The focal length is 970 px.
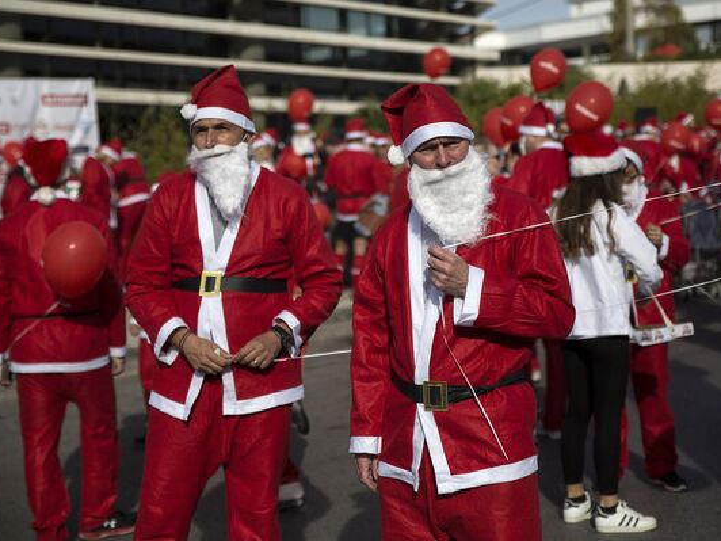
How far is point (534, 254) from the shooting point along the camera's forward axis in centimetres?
310

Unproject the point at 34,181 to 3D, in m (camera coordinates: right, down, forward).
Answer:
(-1.81, -0.50, 5.34)

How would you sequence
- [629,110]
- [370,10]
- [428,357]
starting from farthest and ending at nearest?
1. [370,10]
2. [629,110]
3. [428,357]

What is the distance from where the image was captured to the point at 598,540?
5.11 m

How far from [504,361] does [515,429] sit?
22 cm

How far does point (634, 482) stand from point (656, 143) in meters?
8.63

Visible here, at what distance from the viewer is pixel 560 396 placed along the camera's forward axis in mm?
6871

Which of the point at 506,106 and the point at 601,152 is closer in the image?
the point at 601,152

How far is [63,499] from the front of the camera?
5.16 m

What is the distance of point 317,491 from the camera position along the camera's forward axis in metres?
6.04

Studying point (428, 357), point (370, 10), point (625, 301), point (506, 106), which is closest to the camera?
point (428, 357)

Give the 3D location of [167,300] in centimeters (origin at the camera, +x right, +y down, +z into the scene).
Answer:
(-78, 12, 392)

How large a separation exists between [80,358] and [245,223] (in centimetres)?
176

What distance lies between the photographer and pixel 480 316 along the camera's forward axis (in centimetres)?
296

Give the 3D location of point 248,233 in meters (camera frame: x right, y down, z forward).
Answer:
(-0.45, -0.15, 3.91)

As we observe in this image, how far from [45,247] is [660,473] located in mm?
3794

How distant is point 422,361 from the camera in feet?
10.2

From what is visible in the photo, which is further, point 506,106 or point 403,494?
point 506,106

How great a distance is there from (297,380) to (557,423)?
3387mm

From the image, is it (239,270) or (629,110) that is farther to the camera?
(629,110)

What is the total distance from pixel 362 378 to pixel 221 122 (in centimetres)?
139

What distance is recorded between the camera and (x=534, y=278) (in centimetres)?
311

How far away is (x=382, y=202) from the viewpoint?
11812 millimetres
